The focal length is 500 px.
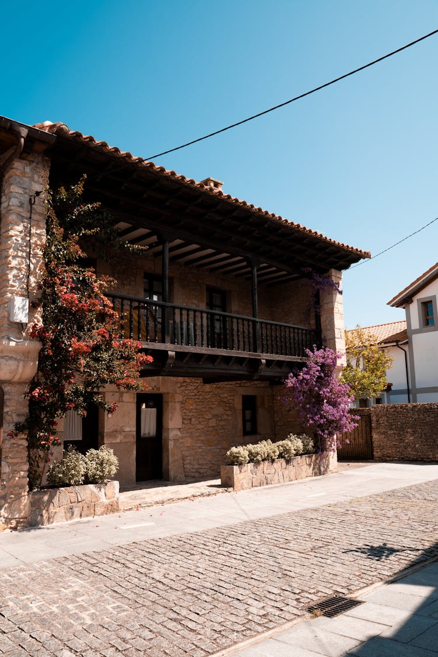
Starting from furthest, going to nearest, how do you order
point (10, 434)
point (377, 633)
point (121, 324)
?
point (121, 324), point (10, 434), point (377, 633)

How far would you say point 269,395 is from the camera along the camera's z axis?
14.3 meters

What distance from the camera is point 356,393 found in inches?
782

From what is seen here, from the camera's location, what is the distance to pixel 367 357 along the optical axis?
20.5 metres

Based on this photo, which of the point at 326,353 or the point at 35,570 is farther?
the point at 326,353

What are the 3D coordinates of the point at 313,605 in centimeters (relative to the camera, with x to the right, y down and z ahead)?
(74, 218, 391)

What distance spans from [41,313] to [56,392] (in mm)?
1178

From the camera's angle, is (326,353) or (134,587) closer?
(134,587)

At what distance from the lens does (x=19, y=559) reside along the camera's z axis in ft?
17.6

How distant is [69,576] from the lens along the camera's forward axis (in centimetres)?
477

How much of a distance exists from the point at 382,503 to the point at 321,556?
3.42 m

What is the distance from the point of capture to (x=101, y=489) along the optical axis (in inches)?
305

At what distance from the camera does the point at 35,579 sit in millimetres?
4664

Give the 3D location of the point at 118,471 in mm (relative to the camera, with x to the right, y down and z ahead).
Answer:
(-2057, 2938, 10250)

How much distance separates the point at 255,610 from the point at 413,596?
1.30 meters

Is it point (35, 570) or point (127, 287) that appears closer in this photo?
point (35, 570)

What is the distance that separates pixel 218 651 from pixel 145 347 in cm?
597

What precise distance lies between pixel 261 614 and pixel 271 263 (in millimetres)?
9209

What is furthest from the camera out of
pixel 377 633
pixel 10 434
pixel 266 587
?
pixel 10 434

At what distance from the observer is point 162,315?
379 inches

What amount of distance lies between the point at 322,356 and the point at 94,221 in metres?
6.83

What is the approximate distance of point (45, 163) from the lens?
7633 mm

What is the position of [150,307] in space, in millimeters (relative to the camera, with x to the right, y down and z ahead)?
(-1511, -463, 10992)
